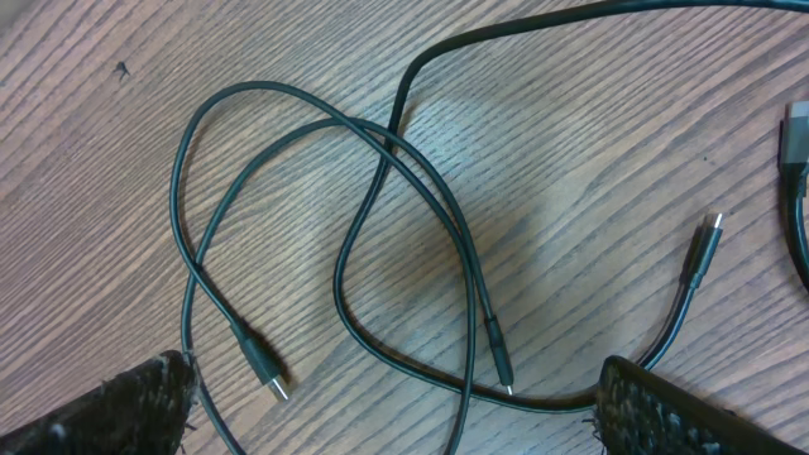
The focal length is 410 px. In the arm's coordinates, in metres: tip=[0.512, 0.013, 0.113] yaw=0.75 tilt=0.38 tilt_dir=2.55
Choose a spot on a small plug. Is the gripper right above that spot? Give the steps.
Small plug: pixel (493, 326)
Spot straight below the gripper: (422, 281)
Gap right in the picture ~ 0.035 m
Gap up in the picture ~ -0.021 m
Picture right, in the arm's axes = (cos(yaw), sin(yaw)) = (cos(0.75), sin(0.75)) = (0.732, 0.682)
Picture up, in the arm's axes = (-sin(yaw), cos(yaw)) = (-0.682, 0.732)
Move = gap right * picture right + gap up * picture up = 0.035 * (0.732, 0.682) + (-0.021) * (-0.682, 0.732) = (0.040, 0.008) m
New position = tip + move = (0.512, 0.013) + (0.040, 0.008) = (0.552, 0.021) m
Distance to move = sqrt(0.040**2 + 0.008**2) = 0.041 m
Lined up (within 0.02 m)? 0.041 >= 0.02, so no
